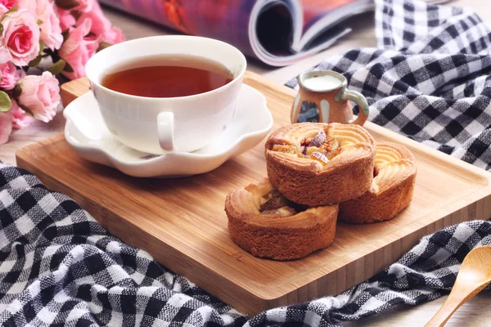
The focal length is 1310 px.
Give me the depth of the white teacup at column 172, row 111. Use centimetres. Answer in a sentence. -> From the viewpoint of this photo, the white teacup at column 172, row 111 is 87 cm away.
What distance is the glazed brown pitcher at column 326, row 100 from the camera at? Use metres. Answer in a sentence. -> Looking through the camera, the glazed brown pitcher at column 326, row 100 is about 0.92 m away.
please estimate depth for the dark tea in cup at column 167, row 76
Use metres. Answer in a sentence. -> The camera sees the dark tea in cup at column 167, row 76 at a depth of 0.92 m.
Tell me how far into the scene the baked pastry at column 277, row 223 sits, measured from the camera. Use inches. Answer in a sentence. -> The z-distance from the camera to the baked pastry at column 277, row 223 is 32 in.
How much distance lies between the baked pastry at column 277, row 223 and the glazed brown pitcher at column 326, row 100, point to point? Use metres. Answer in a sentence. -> Taking depth into account, the baked pastry at column 277, row 223 and the glazed brown pitcher at column 326, row 100 are 0.14 m apart.
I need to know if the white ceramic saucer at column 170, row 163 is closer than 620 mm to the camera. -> Nope
